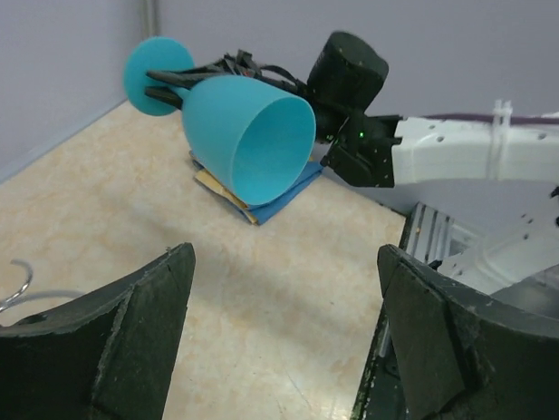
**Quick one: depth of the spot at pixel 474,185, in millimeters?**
738 mm

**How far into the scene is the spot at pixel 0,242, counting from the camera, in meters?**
0.563 m

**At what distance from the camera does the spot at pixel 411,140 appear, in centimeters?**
35.5 cm

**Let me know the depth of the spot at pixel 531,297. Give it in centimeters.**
70.1 cm

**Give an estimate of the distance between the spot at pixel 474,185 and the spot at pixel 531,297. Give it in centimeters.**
25.0 cm

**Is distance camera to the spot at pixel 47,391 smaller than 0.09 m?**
Yes

